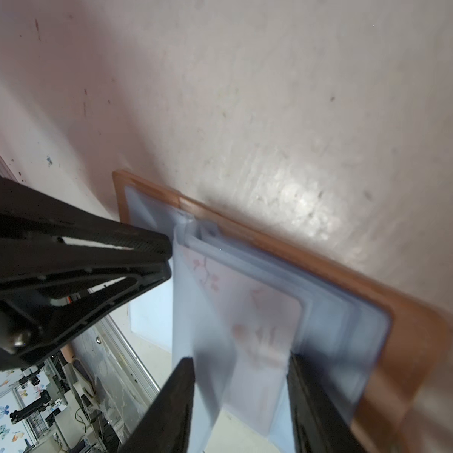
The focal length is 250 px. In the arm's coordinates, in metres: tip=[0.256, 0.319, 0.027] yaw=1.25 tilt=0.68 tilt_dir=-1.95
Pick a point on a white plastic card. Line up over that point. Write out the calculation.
White plastic card: at (258, 314)
Where the gripper would land: (266, 346)
Error right in the image ≈ -0.004 m
Error up in the image ≈ 0.013 m
Image right, in the arm's axes = (cos(yaw), sin(yaw)) = (cos(1.25), sin(1.25)) = (0.315, 0.949)
Image up, in the arm's axes = (-sin(yaw), cos(yaw)) = (-0.949, 0.315)
Move = error right × image right + error up × image up = -0.004 × (0.315, 0.949) + 0.013 × (-0.949, 0.315) = (-0.014, 0.000) m
Target = tip + move = (0.256, 0.319) + (-0.014, 0.000) = (0.242, 0.319) m
Distance to move = √((-0.014)² + 0.000²) = 0.014 m
Lined up to begin with (within 0.02 m)? 0.014 < 0.02, so yes
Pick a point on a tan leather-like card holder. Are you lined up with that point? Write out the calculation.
Tan leather-like card holder: at (415, 353)
Where the gripper would land: (266, 346)
Error right in the image ≈ 0.046 m
Error up in the image ≈ 0.026 m (measured in the arm's xy plane; from this camera angle, the point appears below the landing spot)
Image right, in the arm's axes = (cos(yaw), sin(yaw)) = (cos(1.25), sin(1.25)) = (0.315, 0.949)
Image up, in the arm's axes = (-sin(yaw), cos(yaw)) = (-0.949, 0.315)
Move = error right × image right + error up × image up = 0.046 × (0.315, 0.949) + 0.026 × (-0.949, 0.315) = (-0.010, 0.052) m
Target = tip + move = (0.256, 0.319) + (-0.010, 0.052) = (0.246, 0.371) m
Distance to move = √((-0.010)² + 0.052²) = 0.053 m
Lined up (within 0.02 m)? 0.053 ≥ 0.02, so no
